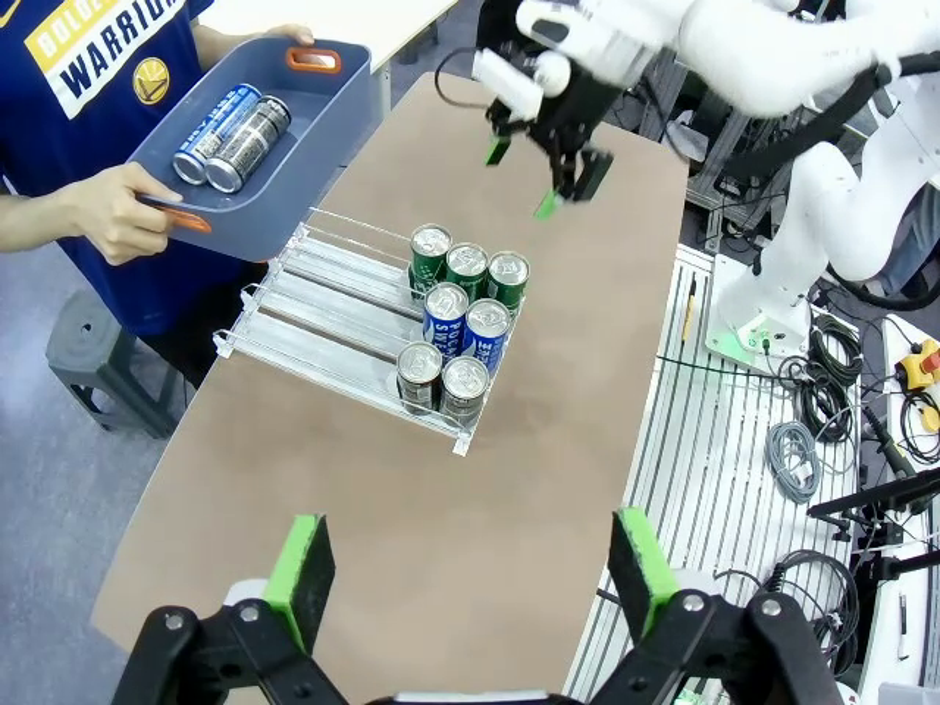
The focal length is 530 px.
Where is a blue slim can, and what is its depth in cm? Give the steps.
Pixel: (488, 316)
Edge pixels: (464, 329), (505, 341)
Size in the image = √((505 − 464)² + (341 − 329)²) = 43 px
True size ≈ 4.9 cm
Depth = focal length × true size ÷ size in the image = 530 × 4.9 ÷ 43 = 60.4 cm
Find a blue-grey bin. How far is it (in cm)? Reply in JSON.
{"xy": [250, 223], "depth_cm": 45.6}
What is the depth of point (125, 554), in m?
0.562
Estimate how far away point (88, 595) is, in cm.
121.8
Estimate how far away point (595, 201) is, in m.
0.899
